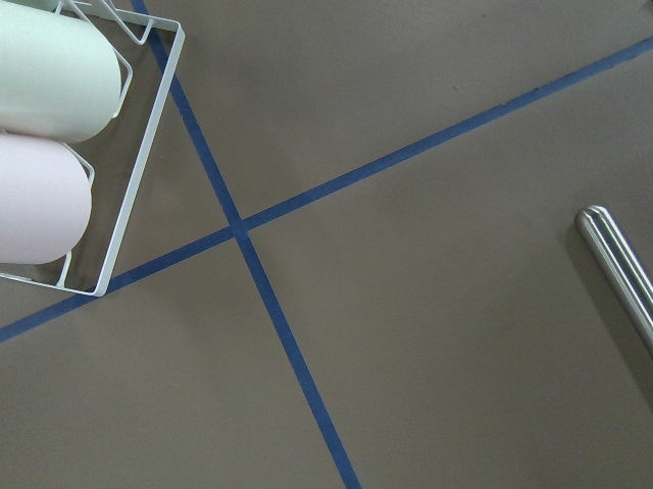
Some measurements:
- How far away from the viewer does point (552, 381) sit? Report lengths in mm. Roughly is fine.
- I'd estimate 340 millimeters.
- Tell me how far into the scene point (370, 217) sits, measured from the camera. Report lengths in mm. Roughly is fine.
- Point (370, 217) sits about 365 millimeters away.
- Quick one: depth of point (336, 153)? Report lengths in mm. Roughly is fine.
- That's 375 millimeters.
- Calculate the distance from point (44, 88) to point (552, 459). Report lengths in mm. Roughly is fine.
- Just about 392 millimeters.
